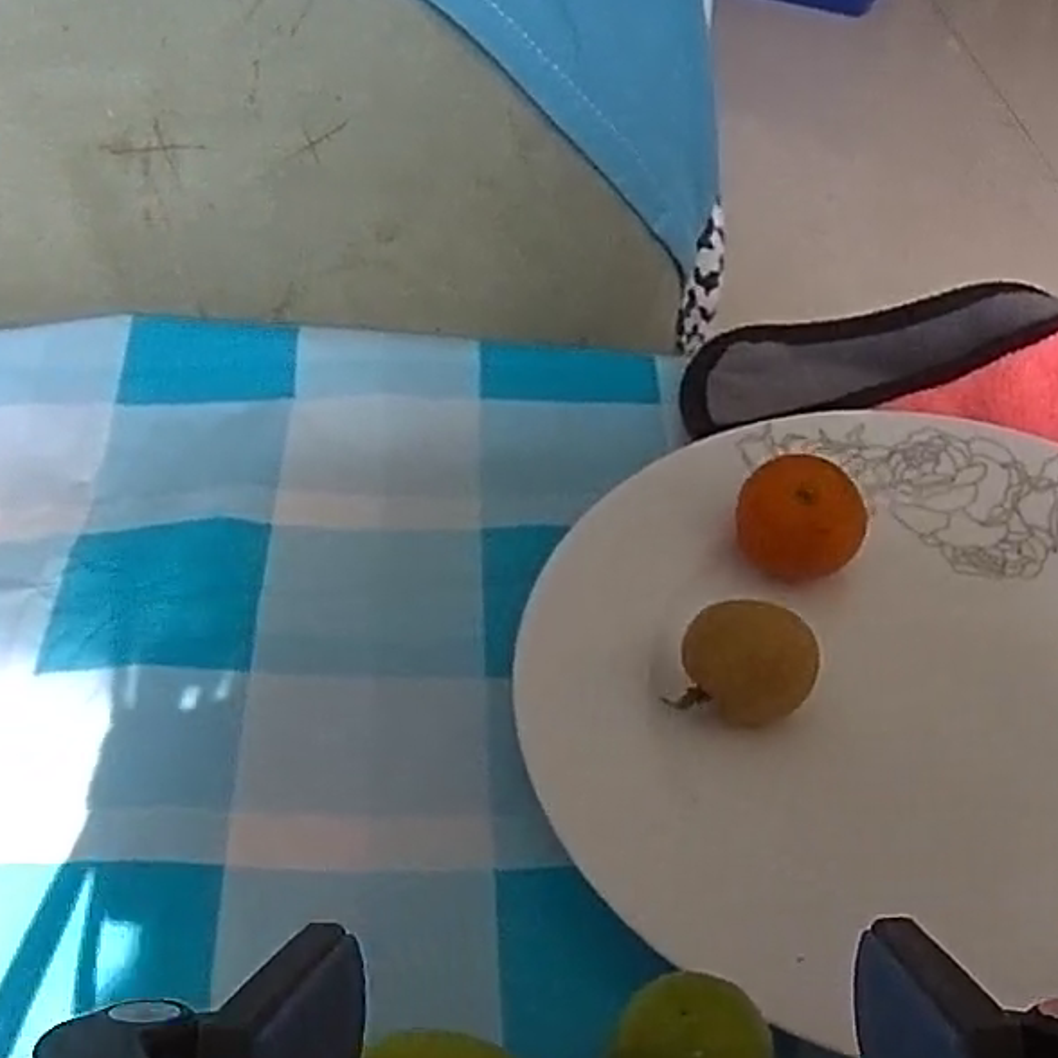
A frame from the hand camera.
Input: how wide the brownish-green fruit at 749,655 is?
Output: approx. 3.1 centimeters
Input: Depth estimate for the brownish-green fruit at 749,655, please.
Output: approx. 29.1 centimeters
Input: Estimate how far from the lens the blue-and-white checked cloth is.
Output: approx. 30.4 centimeters
